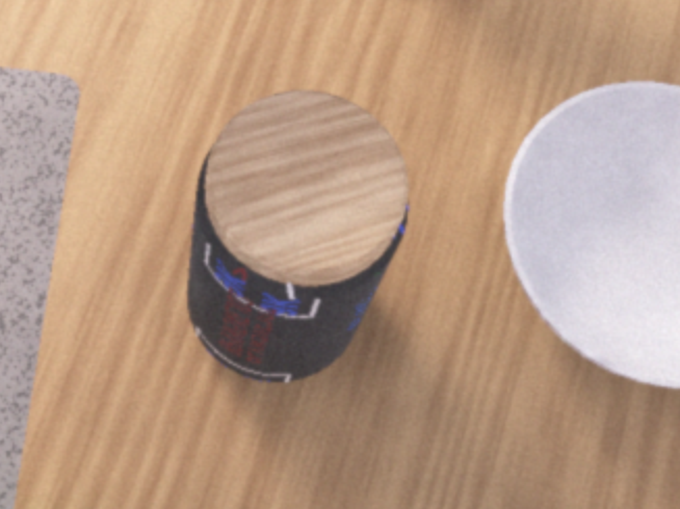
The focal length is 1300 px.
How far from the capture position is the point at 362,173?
503mm

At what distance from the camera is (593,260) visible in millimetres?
662

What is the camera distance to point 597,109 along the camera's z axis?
0.66m

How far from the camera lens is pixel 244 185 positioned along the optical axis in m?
0.49

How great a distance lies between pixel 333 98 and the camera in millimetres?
513

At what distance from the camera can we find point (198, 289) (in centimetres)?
56.5

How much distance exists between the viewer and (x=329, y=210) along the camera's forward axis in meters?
0.50

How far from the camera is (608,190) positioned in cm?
67.7
